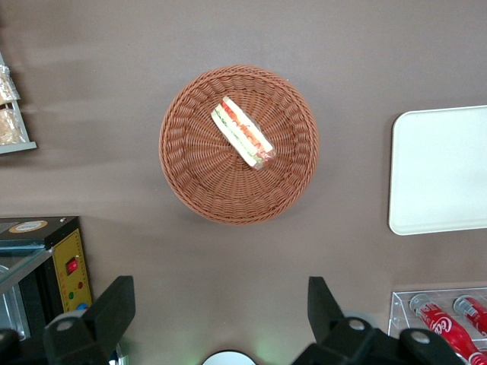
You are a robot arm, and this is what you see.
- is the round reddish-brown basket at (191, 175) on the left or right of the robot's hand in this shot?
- Left.
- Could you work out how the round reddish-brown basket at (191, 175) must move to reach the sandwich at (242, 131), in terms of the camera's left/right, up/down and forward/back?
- 4.1 inches right, 2.7 inches up, 4.0 inches back.
